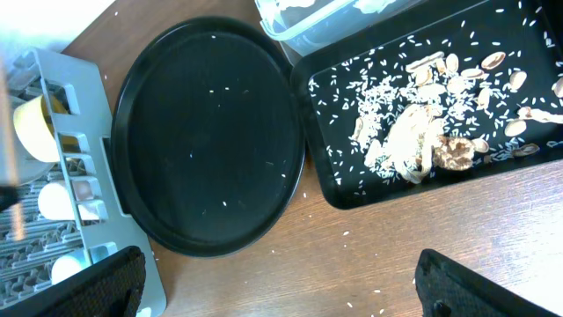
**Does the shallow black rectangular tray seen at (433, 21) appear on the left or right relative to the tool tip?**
right

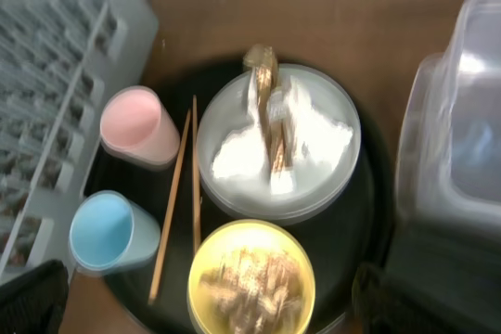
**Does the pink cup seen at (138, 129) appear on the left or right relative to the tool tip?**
left

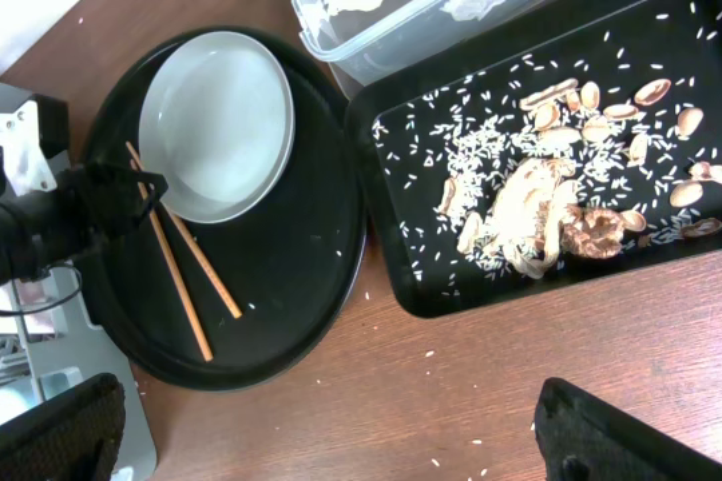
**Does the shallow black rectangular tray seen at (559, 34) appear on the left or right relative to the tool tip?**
right

